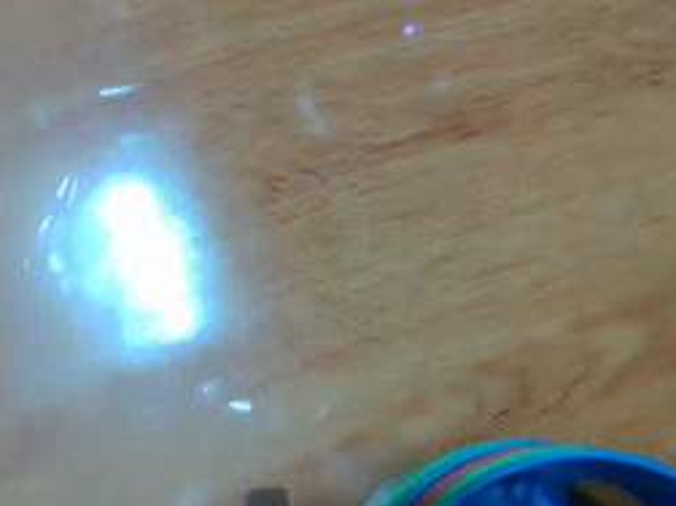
* **sensor-to-point (117, 103) distance (meters):** 0.37
* **camera-to-point (305, 95) distance (meters):** 0.38
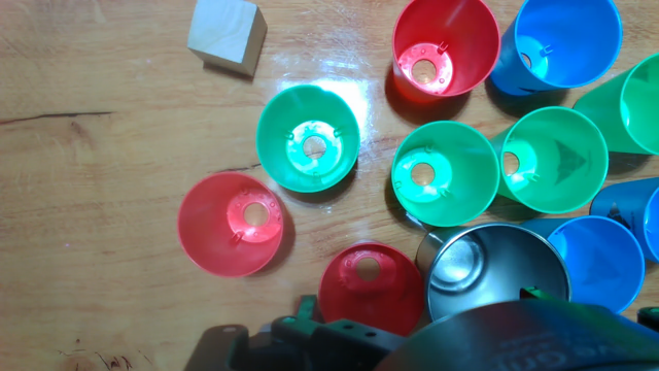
* **sensor-to-point (205, 33) distance (meters):** 0.37
* **camera-to-point (380, 213) distance (meters):** 0.43
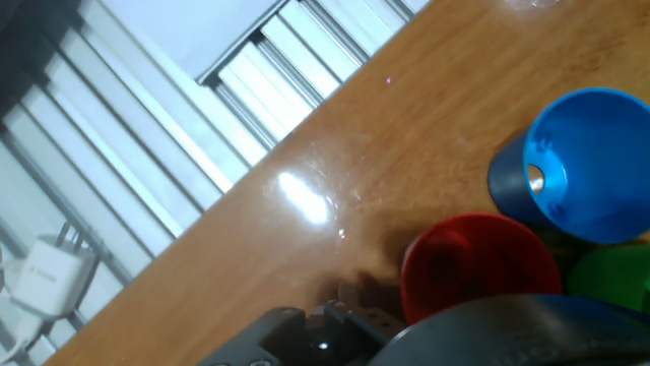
* **sensor-to-point (89, 297) distance (meters):** 0.32
* **camera-to-point (208, 29) distance (meters):** 0.33
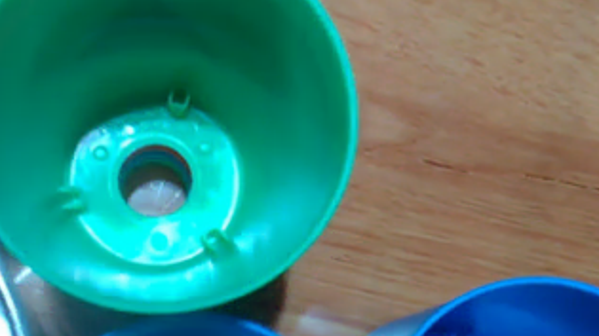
* **sensor-to-point (579, 319) distance (meters):** 0.22
* **camera-to-point (71, 207) distance (meters):** 0.24
